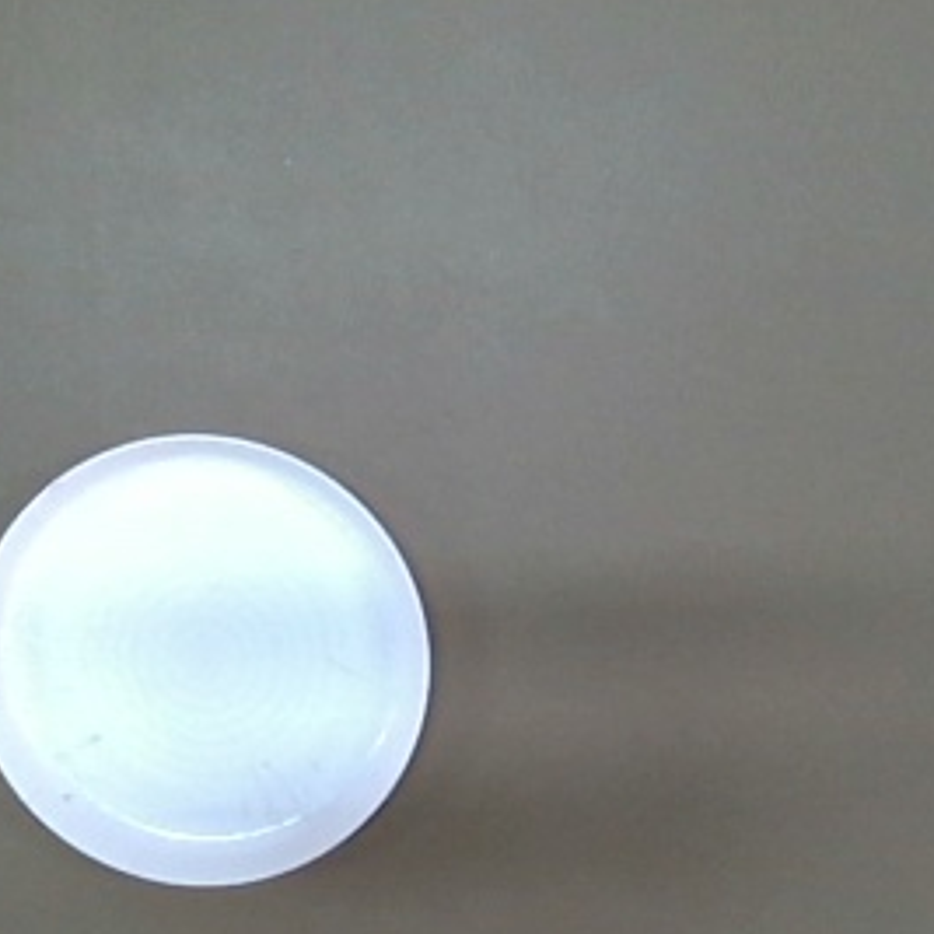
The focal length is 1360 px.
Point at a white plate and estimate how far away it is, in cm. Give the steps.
Location: (194, 662)
Endpoints: (99, 862), (299, 461)
Span in pixels = √((299 − 99)² + (862 − 461)²) = 448 px
Actual span ≈ 18.5 cm
Depth = focal length × actual span ÷ span in pixels = 1360 × 18.5 ÷ 448 = 56.2 cm
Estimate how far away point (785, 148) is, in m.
0.518
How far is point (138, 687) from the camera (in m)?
0.555
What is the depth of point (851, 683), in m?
0.553
